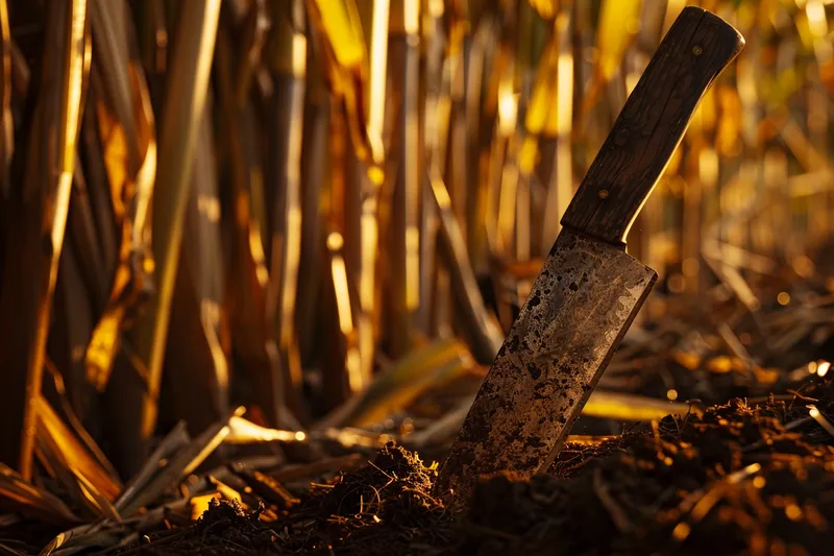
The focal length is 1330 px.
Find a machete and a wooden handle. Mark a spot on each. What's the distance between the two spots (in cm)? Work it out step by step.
Machete: pixel (586, 270), depth ≈ 70.1 cm
Wooden handle: pixel (652, 123), depth ≈ 69.3 cm
Offset across the image ≈ 8.4 cm
Depth offset = 70.1 - 69.3 = 0.8 cm
Total distance = sqrt(offset across the image^2 + depth offset^2) = sqrt(8.4^2 + 0.8^2) = 8.4 cm
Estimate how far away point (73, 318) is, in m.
0.859
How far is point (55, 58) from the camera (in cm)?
79.1
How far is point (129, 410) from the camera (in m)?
0.885
